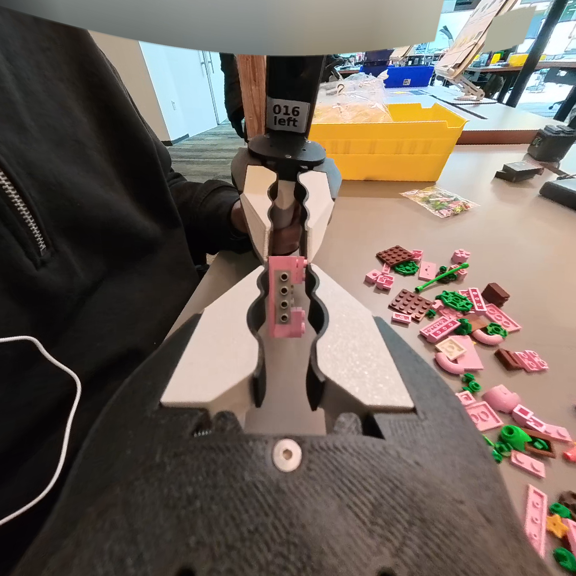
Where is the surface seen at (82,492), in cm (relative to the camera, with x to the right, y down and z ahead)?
(-4.1, 4.0, 4.8)

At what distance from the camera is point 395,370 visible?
7.2cm

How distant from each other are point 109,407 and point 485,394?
0.229 meters

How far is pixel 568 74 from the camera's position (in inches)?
76.07

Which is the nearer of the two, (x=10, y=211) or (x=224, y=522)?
(x=224, y=522)

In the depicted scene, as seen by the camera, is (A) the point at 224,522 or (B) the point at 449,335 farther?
(B) the point at 449,335

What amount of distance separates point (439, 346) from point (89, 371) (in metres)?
0.281

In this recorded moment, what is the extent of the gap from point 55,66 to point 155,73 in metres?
4.226

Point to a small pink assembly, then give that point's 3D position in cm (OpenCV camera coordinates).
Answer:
(285, 299), at (-0.1, 0.7, 14.2)

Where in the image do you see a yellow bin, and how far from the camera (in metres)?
(389, 149), 0.444 metres

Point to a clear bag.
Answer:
[439, 201]

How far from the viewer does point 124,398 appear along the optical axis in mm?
64

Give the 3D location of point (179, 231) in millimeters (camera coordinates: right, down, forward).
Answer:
(-137, -71, 307)

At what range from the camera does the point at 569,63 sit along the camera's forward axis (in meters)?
1.822

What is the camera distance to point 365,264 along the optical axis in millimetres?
300

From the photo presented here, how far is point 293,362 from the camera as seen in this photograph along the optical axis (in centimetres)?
20.8

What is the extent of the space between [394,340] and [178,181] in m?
0.399

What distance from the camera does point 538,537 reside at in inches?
4.94

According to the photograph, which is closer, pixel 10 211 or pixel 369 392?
pixel 369 392

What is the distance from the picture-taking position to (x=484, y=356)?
0.204m
